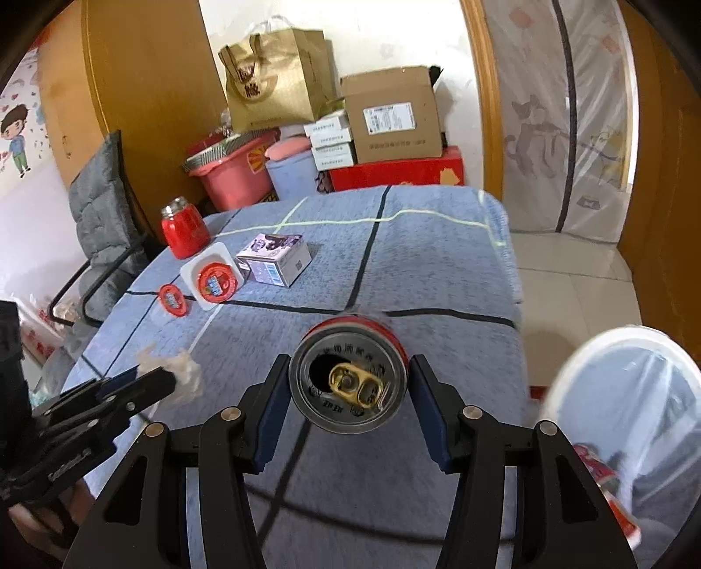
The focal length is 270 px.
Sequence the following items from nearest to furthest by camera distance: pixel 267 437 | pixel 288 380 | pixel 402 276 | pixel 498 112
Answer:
pixel 267 437 < pixel 288 380 < pixel 402 276 < pixel 498 112

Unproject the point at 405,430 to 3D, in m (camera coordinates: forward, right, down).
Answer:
(0.148, 0.035, 0.083)

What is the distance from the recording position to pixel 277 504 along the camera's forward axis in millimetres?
124

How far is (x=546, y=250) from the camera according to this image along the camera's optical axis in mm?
973

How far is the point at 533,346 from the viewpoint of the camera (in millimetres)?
684

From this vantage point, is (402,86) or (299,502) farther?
(402,86)

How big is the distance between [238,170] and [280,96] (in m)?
0.274

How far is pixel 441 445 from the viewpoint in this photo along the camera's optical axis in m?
0.068

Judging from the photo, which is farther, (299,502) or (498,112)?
(498,112)

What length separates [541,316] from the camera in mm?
753

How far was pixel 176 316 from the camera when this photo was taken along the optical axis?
0.911 feet

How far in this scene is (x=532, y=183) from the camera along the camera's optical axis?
0.915 metres

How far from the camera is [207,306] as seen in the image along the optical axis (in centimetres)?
28.4

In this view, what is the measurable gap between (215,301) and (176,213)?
0.238 metres

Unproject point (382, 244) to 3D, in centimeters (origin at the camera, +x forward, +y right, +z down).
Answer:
(30.0, 3.8, -5.6)

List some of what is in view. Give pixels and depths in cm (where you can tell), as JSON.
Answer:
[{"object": "grey chair", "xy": [101, 210]}, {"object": "white trash bin", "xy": [622, 394]}, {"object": "red drink can", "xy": [349, 385], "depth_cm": 10.0}]

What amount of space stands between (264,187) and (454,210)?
719 millimetres

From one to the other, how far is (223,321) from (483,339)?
9.84 inches
